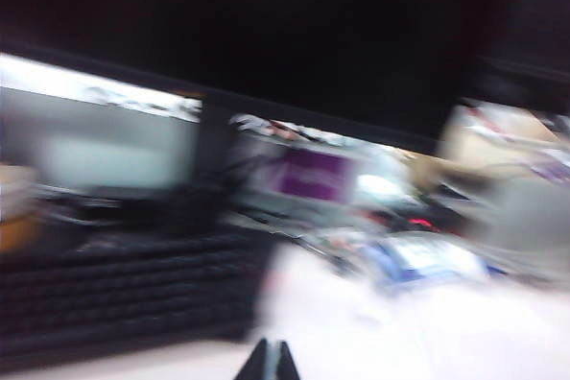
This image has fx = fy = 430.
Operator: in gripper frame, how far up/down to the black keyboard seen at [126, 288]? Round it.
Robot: down 11 inches
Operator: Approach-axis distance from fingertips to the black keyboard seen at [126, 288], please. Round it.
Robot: approx. 12 inches
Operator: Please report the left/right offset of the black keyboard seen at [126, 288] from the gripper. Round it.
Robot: left 8 inches
